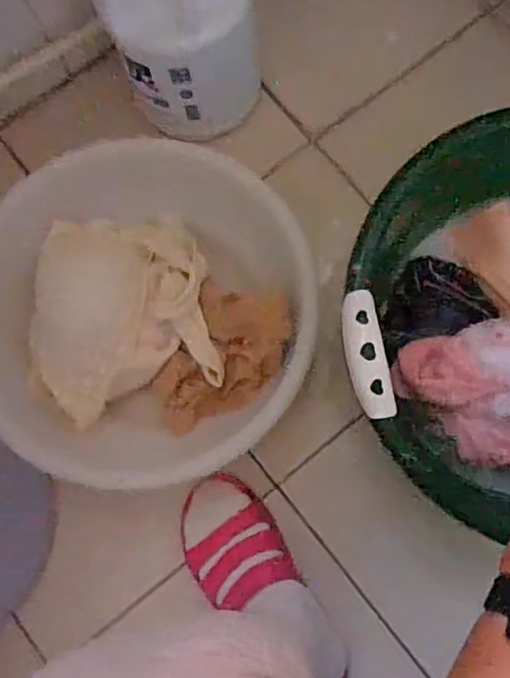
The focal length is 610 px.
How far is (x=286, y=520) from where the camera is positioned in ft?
2.312

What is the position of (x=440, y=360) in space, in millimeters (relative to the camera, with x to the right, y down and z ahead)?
(173, 20, 558)

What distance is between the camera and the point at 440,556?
66.2 centimetres

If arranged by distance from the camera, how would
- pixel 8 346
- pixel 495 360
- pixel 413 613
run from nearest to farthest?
pixel 495 360 → pixel 413 613 → pixel 8 346

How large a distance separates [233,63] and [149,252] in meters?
0.240

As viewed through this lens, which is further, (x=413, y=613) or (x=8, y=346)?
(x=8, y=346)

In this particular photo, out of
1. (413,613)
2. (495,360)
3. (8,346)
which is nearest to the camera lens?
(495,360)

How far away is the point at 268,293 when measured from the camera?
26.68 inches

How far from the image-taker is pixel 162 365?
702 millimetres

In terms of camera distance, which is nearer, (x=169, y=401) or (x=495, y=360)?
(x=495, y=360)

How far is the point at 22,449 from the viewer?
67.1 cm

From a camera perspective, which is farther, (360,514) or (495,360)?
(360,514)

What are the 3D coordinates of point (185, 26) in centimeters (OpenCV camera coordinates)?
(-6.8, -31.4, 62.7)

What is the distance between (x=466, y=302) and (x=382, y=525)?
27.0 cm

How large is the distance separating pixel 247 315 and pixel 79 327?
0.190 meters

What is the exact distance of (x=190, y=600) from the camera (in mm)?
626

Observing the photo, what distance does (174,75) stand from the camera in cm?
68.1

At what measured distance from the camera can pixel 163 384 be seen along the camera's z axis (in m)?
0.700

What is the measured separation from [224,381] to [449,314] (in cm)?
25.6

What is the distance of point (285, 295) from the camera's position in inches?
26.28

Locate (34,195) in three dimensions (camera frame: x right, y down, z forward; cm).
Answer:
(-26.4, -17.3, 76.7)

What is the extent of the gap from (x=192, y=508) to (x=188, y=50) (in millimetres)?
491

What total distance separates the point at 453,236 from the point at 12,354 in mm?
527
